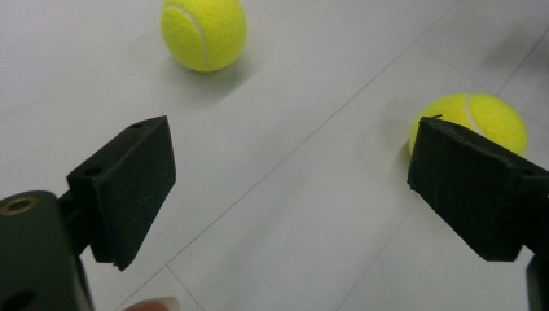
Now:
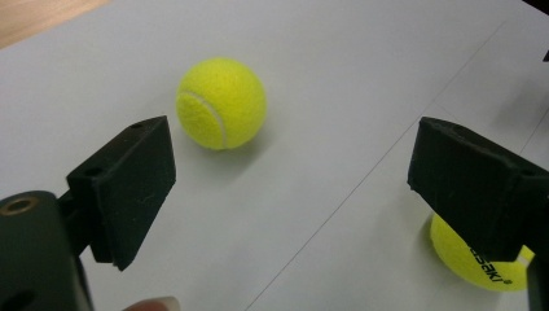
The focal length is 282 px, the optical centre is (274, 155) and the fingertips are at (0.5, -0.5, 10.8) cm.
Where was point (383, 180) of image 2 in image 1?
[364, 107]
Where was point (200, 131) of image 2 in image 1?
[180, 42]
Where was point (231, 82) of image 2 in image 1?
out of view
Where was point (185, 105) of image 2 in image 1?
[167, 16]
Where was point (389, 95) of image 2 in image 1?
[371, 35]
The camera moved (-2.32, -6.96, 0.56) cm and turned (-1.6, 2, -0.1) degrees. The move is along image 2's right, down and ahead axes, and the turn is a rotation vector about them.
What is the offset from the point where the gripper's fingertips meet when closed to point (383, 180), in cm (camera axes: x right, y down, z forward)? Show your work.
In image 1: (364, 107)
Lens distortion: small
Corrected for the turn = (364, 107) rotated by (1.6, -2, 0.1) degrees = (354, 100)
Shift in y = 100 - 180 = -80 px
Pixels from centre = 100 - 155 = -55 px
Depth = (focal length * move down - pixels from centre * move ahead) / shift = (282 * (-6.96) - (-55) * 0.56) / (-80) = (-1962.72 - (-30.8)) / (-80) = -1931.92 / (-80) = 24.1 cm
Right of the camera = (x - centre x) * depth / focal length = (383 - 274) * 24.1 / 282 = 9.3 cm
Down from the camera = (y - centre y) * depth / focal length = (180 - 155) * 24.1 / 282 = 2.1 cm
From the fingertips = (right, down, depth) - fingertips = (9.3, 2.1, 24.1) - (0.5, -0.5, 10.8) = (8.8, 2.6, 13.3) cm
Is that point where the fingertips would close? no
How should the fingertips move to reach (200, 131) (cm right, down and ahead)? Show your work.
In image 1: (180, 42)
Lens distortion: small
Corrected for the turn = (180, 42) rotated by (1.6, -2, 0.1) degrees = (168, 31)
Shift in y = 31 - 131 = -100 px
Pixels from centre = 31 - 155 = -124 px
Depth = (focal length * move down - pixels from centre * move ahead) / shift = (282 * (-6.96) - (-124) * 0.56) / (-100) = (-1962.72 - (-69.44)) / (-100) = -1893.28 / (-100) = 18.9 cm
Right of the camera = (x - centre x) * depth / focal length = (200 - 274) * 18.9 / 282 = -5.0 cm
Down from the camera = (y - centre y) * depth / focal length = (131 - 155) * 18.9 / 282 = -1.6 cm
From the fingertips = (right, down, depth) - fingertips = (-5.0, -1.6, 18.9) - (0.5, -0.5, 10.8) = (-5.5, -1.1, 8.1) cm
Is that point where the fingertips would close? no
